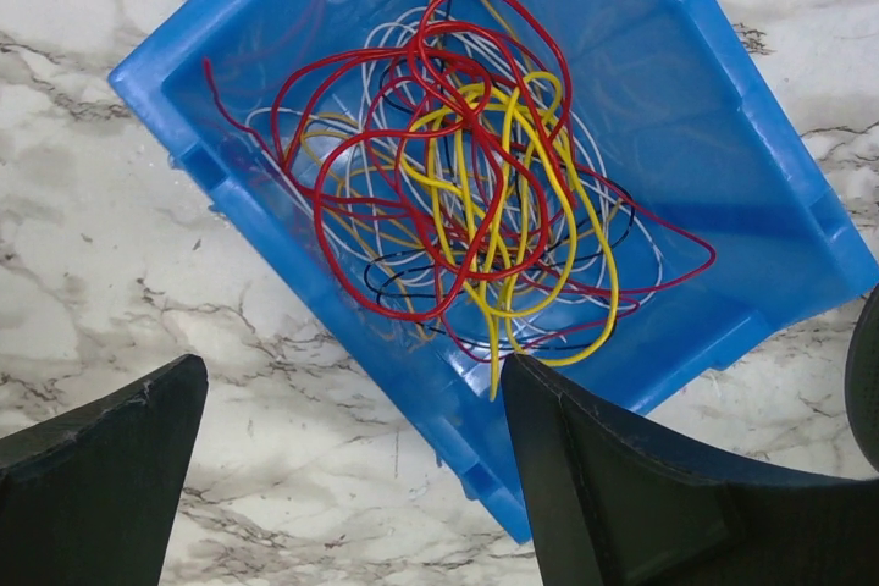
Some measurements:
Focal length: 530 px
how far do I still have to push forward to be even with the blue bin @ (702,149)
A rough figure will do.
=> Around 8 centimetres forward.
